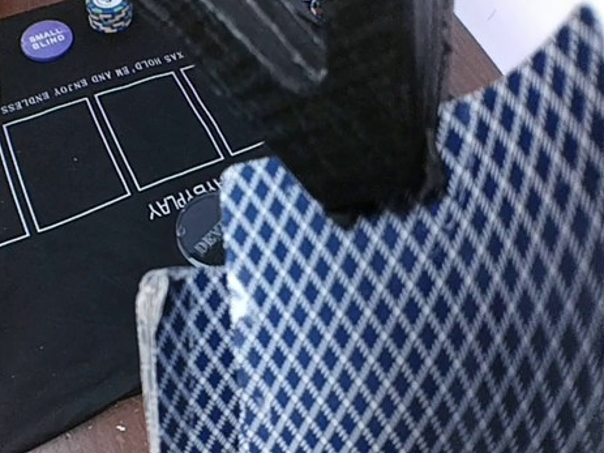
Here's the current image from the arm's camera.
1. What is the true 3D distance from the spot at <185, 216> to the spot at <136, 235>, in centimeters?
3.7 centimeters
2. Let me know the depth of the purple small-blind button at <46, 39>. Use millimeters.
315 millimeters
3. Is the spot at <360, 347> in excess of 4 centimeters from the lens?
Yes
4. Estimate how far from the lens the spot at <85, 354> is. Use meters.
0.235 meters
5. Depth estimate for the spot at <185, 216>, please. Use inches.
11.7 inches
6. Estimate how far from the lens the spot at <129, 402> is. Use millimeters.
242 millimeters
